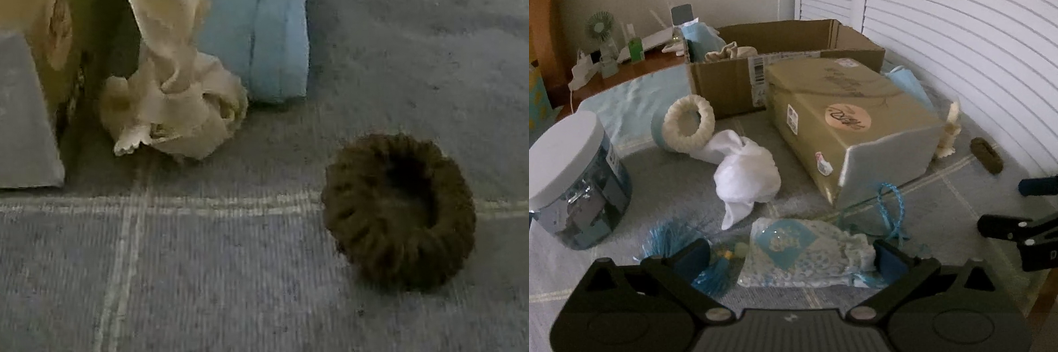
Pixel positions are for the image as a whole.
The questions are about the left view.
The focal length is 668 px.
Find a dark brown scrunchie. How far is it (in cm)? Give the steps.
Pixel: (402, 223)
Edges: (322, 212), (475, 212)
Span in pixels = 475 − 322 = 153 px
True span ≈ 4.1 cm
Distance from the camera = focal length × true span / span in pixels = 668 × 4.1 / 153 = 17.9 cm
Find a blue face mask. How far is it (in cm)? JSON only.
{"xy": [260, 5], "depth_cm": 21.2}
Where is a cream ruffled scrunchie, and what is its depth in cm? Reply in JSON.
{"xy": [171, 77], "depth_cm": 17.0}
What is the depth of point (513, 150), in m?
0.208
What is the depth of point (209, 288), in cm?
17.1
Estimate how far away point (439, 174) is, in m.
0.177
